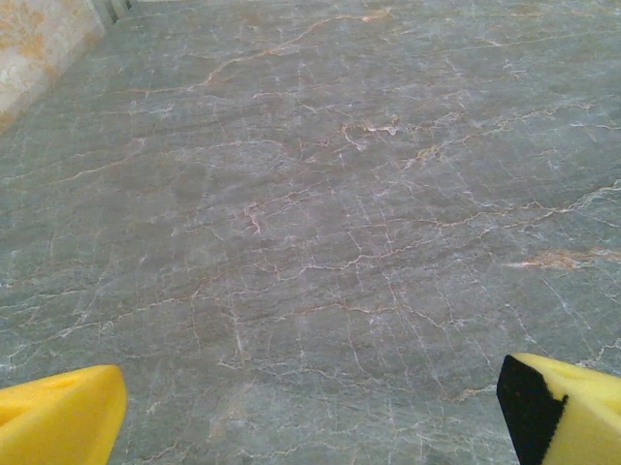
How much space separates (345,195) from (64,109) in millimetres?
249

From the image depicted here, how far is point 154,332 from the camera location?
0.18 m

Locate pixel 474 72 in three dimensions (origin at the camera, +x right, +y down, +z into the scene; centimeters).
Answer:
(12.5, -12.0, 28.0)

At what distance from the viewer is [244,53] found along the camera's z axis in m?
0.33

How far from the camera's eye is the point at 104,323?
0.18 m

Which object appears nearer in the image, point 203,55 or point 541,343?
point 541,343

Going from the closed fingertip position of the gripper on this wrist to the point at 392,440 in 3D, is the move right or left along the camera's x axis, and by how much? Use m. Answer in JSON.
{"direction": "right", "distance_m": 0.031}

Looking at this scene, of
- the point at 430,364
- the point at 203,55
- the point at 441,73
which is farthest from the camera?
the point at 203,55

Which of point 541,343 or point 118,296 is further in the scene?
point 118,296

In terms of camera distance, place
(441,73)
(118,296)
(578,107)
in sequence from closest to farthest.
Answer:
(118,296) → (578,107) → (441,73)

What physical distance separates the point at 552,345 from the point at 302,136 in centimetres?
18.2

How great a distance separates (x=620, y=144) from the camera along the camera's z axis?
0.725ft

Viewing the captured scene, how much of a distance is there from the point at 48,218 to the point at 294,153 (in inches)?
6.23

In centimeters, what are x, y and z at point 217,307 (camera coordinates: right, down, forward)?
(-4.2, 3.6, 18.4)

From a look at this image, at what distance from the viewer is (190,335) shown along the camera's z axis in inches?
6.94

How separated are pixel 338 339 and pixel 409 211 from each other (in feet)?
0.27

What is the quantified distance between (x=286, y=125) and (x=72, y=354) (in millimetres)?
185

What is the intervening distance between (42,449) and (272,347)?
0.11 m

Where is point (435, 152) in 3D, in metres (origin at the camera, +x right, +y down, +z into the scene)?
(0.079, -0.050, 0.233)

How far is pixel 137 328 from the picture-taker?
0.595 feet

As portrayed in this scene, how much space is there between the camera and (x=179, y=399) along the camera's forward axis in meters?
0.16

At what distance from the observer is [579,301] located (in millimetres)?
167

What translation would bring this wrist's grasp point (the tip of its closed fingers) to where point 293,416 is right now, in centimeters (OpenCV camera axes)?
(-0.6, 3.8, 5.7)

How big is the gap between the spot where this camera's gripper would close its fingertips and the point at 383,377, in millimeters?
74

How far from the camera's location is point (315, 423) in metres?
0.15

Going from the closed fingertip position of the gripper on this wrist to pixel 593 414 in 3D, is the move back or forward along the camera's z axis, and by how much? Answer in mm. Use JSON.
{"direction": "back", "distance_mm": 30}
